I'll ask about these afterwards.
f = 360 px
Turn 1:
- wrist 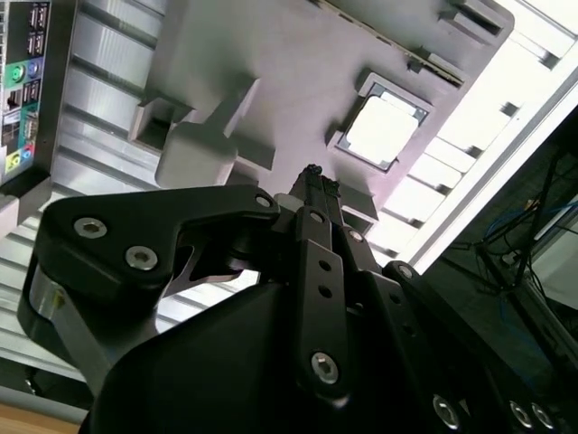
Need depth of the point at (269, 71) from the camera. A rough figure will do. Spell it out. twenty-six centimetres
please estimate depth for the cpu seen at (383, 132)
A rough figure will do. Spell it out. twenty-seven centimetres
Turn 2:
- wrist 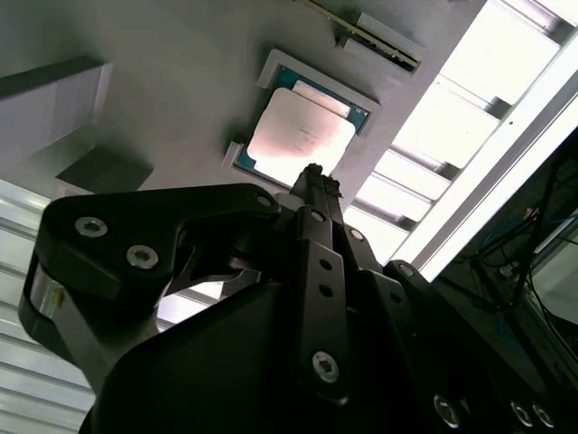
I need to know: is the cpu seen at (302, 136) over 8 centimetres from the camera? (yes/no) yes
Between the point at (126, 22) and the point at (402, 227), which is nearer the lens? the point at (126, 22)
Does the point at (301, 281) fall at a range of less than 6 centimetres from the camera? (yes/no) no
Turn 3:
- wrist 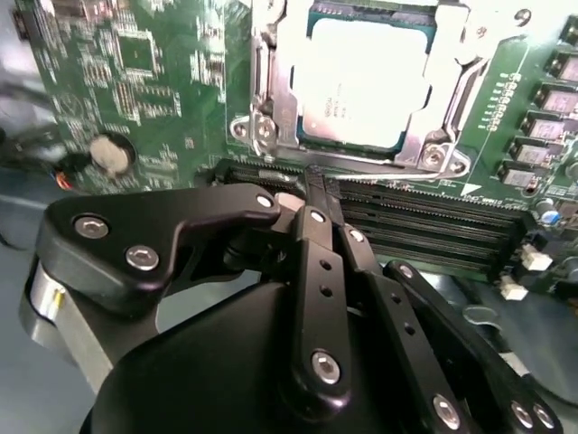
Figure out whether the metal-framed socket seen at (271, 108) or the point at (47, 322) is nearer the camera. the point at (47, 322)
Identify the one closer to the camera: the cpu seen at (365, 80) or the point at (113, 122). the cpu seen at (365, 80)
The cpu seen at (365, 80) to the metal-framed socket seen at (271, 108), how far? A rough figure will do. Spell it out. four centimetres
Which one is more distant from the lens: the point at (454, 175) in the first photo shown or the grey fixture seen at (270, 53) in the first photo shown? the point at (454, 175) in the first photo shown
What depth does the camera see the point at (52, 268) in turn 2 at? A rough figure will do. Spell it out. seven centimetres
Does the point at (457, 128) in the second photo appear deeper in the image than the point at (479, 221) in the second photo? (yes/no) no
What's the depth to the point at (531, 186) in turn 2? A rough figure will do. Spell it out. one hundred eleven centimetres
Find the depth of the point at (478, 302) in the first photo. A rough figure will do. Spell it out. one hundred forty-nine centimetres
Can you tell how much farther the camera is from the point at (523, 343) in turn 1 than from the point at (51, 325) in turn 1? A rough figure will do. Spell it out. one hundred fifty-three centimetres
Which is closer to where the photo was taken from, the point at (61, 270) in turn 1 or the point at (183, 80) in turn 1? the point at (61, 270) in turn 1
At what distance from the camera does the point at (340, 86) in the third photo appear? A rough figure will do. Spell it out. thirteen centimetres
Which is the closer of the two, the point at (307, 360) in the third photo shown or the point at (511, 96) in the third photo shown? the point at (307, 360) in the third photo shown
